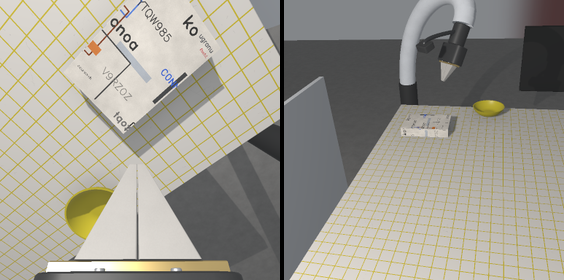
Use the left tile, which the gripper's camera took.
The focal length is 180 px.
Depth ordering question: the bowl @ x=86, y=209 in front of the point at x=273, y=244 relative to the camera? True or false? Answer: true
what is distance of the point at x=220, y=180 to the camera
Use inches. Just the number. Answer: 46.1
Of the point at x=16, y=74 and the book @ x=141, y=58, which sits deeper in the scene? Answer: point at x=16, y=74
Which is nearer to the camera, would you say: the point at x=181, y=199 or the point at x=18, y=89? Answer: point at x=18, y=89
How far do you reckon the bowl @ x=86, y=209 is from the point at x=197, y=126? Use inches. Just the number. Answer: 10.3
